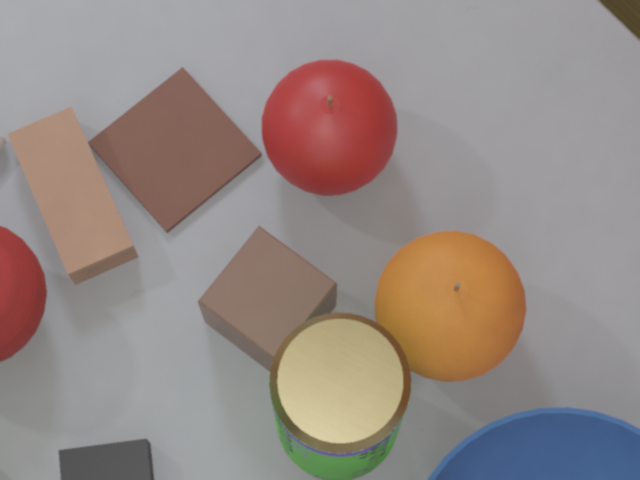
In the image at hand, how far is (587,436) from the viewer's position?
29.36 inches

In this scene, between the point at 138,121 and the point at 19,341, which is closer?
the point at 19,341

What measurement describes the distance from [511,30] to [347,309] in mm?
194

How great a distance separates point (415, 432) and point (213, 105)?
0.219m

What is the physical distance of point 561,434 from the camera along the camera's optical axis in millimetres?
747

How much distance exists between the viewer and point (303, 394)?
0.658m

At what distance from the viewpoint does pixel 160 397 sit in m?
0.781

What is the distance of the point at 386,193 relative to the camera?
813 millimetres

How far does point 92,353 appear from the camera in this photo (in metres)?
0.787

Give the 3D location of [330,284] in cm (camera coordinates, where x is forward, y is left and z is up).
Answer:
(74.5, -0.5, -2.3)

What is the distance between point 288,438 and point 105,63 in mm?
272

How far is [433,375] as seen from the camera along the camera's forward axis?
0.741m

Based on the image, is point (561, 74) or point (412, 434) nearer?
point (412, 434)

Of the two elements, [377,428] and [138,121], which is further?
[138,121]

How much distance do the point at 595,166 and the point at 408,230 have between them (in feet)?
0.374

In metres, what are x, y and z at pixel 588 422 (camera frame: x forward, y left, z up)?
(0.738, -0.138, -0.094)

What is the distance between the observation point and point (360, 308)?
0.794m
